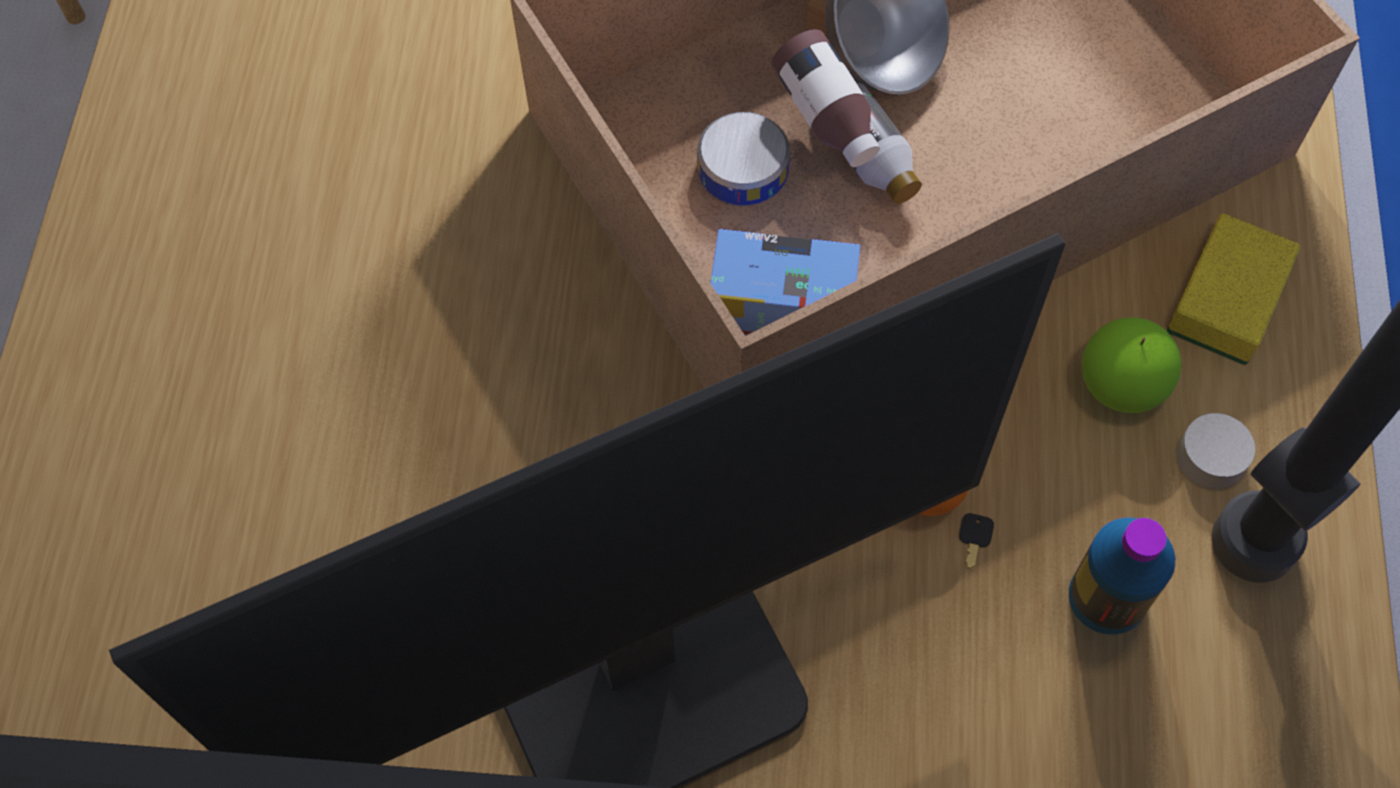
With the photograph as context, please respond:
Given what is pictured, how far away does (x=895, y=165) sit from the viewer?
1.474 meters

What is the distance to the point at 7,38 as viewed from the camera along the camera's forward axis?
238.5 centimetres

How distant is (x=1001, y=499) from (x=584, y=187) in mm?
467

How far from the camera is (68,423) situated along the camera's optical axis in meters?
1.419

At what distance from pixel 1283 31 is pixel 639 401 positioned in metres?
0.657

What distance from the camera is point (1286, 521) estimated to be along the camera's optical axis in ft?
4.145

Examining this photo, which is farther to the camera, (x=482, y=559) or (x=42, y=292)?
(x=42, y=292)

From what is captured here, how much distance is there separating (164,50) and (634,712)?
0.811 metres

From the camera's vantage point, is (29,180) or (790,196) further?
(29,180)

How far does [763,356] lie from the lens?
1.285 metres

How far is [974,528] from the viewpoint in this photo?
1.364 m

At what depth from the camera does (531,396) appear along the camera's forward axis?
1.426m

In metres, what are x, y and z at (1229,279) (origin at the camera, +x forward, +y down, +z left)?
(1.427, -0.100, -0.460)

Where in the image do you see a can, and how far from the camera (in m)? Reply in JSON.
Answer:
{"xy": [743, 158], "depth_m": 1.490}

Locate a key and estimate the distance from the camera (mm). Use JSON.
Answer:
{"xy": [975, 534], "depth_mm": 1362}

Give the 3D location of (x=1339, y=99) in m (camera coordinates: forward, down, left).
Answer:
(2.315, -0.415, -0.902)

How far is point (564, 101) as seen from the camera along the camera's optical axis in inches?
55.48

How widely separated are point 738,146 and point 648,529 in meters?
0.576

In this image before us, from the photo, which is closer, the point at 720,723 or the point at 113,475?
the point at 720,723
